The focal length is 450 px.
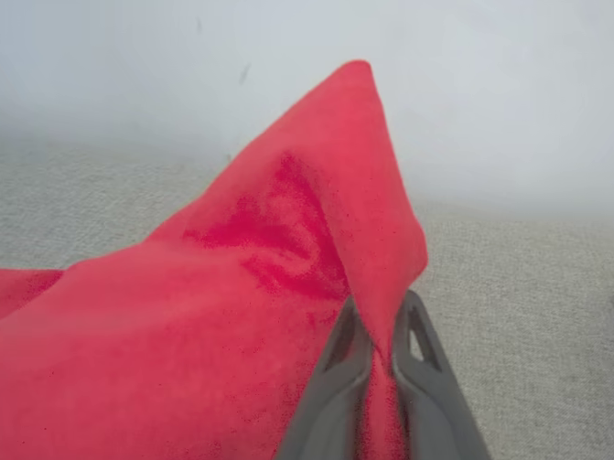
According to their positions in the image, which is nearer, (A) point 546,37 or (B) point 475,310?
(B) point 475,310

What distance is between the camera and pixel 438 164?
414mm

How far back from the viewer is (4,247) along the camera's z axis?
24.0 centimetres

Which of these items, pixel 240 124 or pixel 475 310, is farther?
pixel 240 124

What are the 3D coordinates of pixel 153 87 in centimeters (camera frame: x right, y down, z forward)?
(-13.5, -12.8, 44.4)

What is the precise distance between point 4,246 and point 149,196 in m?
0.07

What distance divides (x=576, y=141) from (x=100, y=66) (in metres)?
0.42

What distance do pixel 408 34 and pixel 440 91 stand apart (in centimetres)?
5.3

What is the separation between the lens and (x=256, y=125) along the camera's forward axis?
1.449 feet

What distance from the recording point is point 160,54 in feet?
1.38

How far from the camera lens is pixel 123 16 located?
406mm

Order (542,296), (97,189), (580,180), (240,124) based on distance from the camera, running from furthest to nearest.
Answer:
(240,124), (580,180), (97,189), (542,296)

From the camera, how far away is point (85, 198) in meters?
0.27

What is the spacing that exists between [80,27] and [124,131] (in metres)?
0.10

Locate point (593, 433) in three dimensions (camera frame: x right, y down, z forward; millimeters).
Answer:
(118, 85, 164)

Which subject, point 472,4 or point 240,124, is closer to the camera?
point 472,4

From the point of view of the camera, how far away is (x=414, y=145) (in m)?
0.41

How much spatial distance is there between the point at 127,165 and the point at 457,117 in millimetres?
255

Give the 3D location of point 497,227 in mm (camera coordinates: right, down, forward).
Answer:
(117, -2, 264)

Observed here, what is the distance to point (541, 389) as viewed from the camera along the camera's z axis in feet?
0.59

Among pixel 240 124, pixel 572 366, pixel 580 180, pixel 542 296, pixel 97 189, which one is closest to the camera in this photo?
pixel 572 366

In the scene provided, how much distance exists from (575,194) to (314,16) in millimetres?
279

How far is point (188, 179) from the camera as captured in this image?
0.29m
